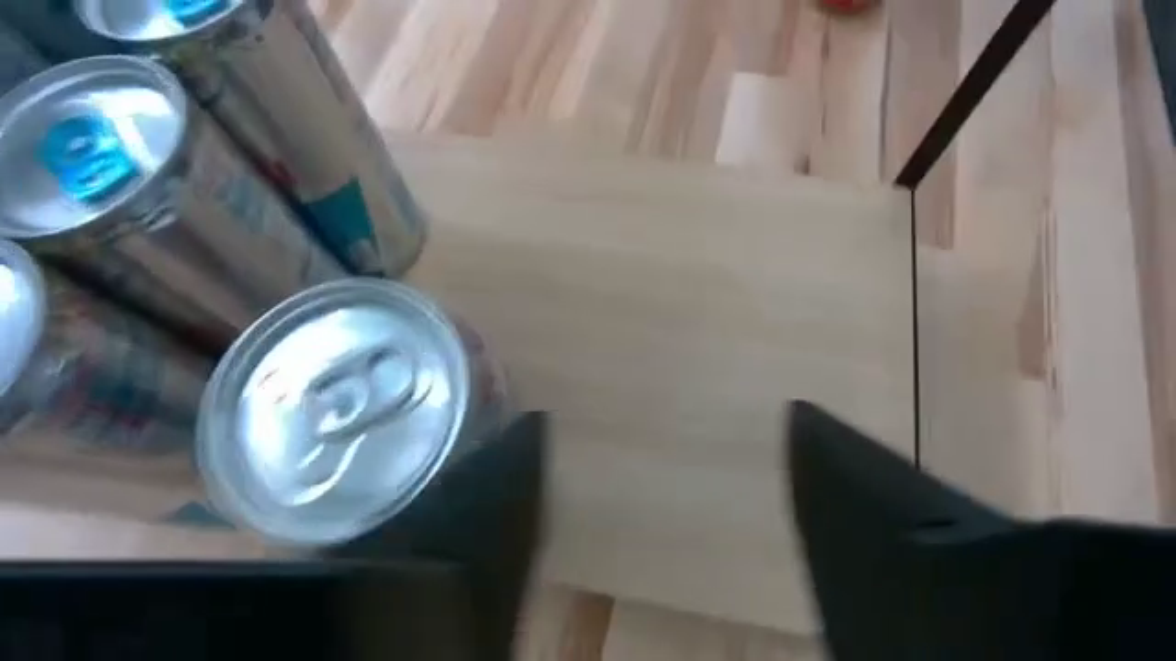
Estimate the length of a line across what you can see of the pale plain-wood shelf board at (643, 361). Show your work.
True size ≈ 19.4 cm
Endpoints: (617, 594), (666, 163)
Size in the image = √((666 − 617)² + (594 − 163)²) = 434 px
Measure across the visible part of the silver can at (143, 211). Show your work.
True size ≈ 4.7 cm
Endpoints: (74, 272), (226, 140)
Size in the image = √((226 − 74)² + (272 − 140)²) = 201 px
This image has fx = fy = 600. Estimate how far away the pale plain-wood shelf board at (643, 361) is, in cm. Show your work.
Depth = focal length × true size ÷ size in the image = 600 × 19.4 ÷ 434 = 26.8 cm
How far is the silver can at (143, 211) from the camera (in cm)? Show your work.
Depth = focal length × true size ÷ size in the image = 600 × 4.7 ÷ 201 = 14.0 cm
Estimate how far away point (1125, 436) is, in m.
0.272
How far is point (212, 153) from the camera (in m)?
0.147
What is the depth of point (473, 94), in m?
0.373
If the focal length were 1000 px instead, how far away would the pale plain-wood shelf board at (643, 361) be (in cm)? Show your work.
Depth = focal length × true size ÷ size in the image = 1000 × 19.4 ÷ 434 = 44.7 cm
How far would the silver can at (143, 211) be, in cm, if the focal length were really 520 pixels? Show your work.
Depth = focal length × true size ÷ size in the image = 520 × 4.7 ÷ 201 = 12.2 cm
